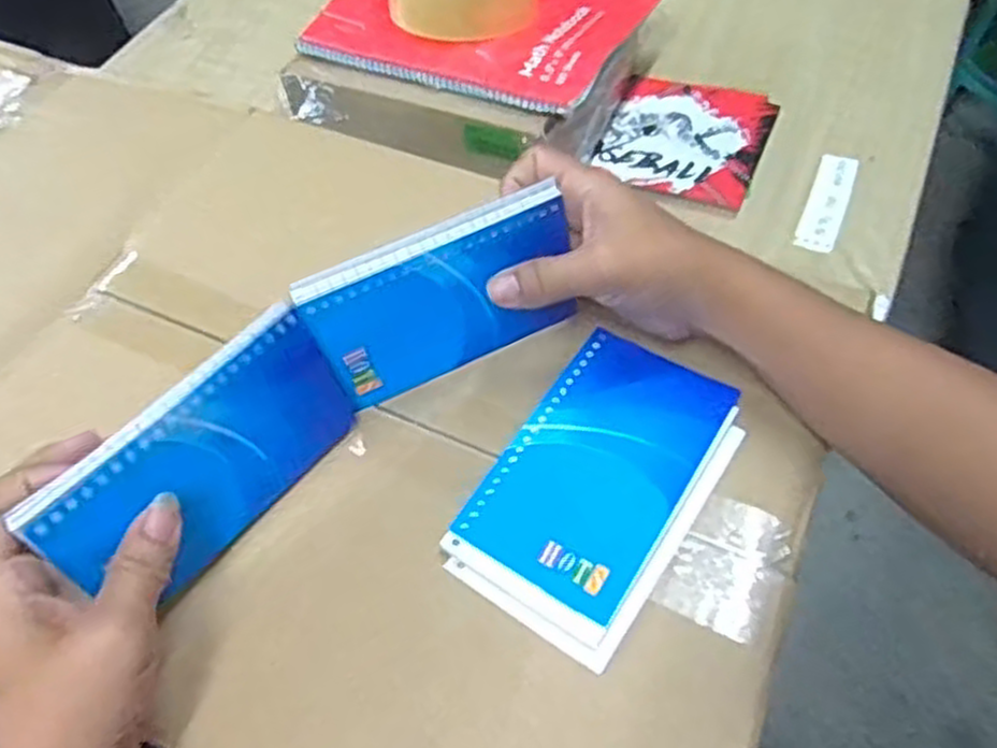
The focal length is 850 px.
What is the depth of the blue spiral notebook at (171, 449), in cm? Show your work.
Endpoints: (61, 575), (332, 368)
True size ~ 14.7 cm
Size in the image = sqrt((332 - 61)**2 + (575 - 368)**2) = 341 px
Distance = focal length * true size / size in the image = 850 * 14.7 / 341 = 36.6 cm
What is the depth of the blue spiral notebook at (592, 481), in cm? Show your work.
Endpoints: (672, 361), (514, 618)
True size ~ 13.9 cm
Size in the image = sqrt((672 - 514)**2 + (618 - 361)**2) = 302 px
Distance = focal length * true size / size in the image = 850 * 13.9 / 302 = 39.1 cm
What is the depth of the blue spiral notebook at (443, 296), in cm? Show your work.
Endpoints: (319, 349), (571, 242)
True size ~ 13.2 cm
Size in the image = sqrt((571 - 319)**2 + (349 - 242)**2) = 274 px
Distance = focal length * true size / size in the image = 850 * 13.2 / 274 = 40.9 cm
